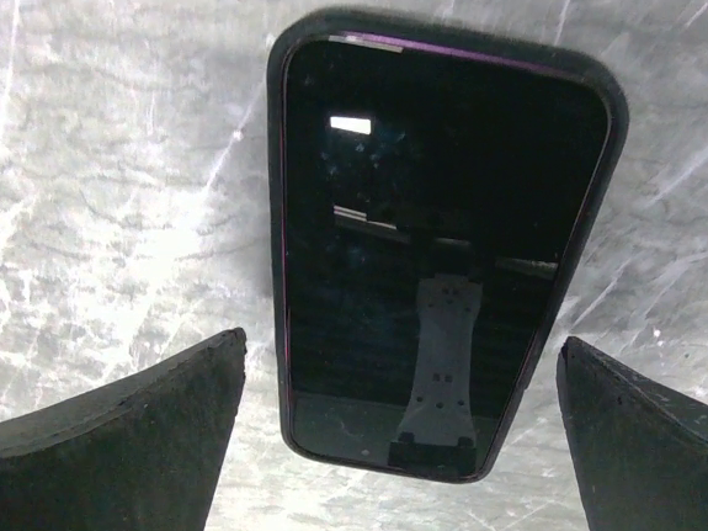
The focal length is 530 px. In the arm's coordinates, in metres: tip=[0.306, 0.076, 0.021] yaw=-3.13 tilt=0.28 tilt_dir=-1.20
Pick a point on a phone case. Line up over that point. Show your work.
Phone case: at (360, 22)
Going straight down, the gripper lands at: (402, 334)
Gap right in the picture ~ -0.008 m
Gap up in the picture ~ 0.081 m
Picture right, in the arm's axes = (cos(yaw), sin(yaw)) = (cos(-3.13), sin(-3.13)) = (-1.000, -0.012)
Picture up, in the arm's axes = (-sin(yaw), cos(yaw)) = (0.012, -1.000)
Move = gap right * picture right + gap up * picture up = -0.008 * (-1.000, -0.012) + 0.081 * (0.012, -1.000) = (0.009, -0.081) m
New position = tip + move = (0.306, 0.076) + (0.009, -0.081) = (0.315, -0.005) m
Length of the move = sqrt(0.009**2 + (-0.081)**2) = 0.081 m
Lined up before the move (within 0.02 m)? 0.081 >= 0.02, so no
